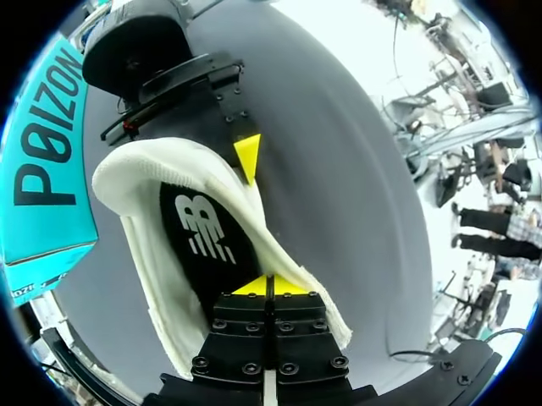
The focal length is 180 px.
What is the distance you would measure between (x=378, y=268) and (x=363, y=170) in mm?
118

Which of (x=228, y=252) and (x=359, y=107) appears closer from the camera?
(x=228, y=252)

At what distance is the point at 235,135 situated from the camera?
11.6cm

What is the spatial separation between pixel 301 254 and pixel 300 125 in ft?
0.426

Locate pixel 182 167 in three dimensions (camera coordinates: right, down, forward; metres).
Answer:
(-0.038, -0.017, 0.068)

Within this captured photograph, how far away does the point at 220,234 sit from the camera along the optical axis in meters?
0.120

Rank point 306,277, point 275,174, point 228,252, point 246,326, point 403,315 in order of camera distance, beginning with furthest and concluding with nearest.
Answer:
point 403,315 > point 275,174 > point 228,252 > point 306,277 > point 246,326

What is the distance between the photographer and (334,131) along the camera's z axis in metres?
0.173

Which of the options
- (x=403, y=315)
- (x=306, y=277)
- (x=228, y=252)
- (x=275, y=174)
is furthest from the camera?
(x=403, y=315)

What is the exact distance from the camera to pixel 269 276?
0.366 feet

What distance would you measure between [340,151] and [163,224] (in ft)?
0.587

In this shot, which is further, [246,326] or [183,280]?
[183,280]

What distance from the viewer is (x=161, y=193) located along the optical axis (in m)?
0.110

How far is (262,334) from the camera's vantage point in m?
0.062

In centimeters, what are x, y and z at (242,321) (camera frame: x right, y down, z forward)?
(-1.3, 5.2, 6.9)

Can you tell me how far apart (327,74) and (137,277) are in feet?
1.103

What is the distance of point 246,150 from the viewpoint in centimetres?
12.1

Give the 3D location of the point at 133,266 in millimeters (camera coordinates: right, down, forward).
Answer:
(-157, 68, 150)

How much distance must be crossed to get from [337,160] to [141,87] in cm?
19.4

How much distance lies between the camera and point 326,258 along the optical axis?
17.2cm

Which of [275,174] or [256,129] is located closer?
[256,129]

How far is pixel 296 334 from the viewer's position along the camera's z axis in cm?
6.1

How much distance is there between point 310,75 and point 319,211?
0.541 ft
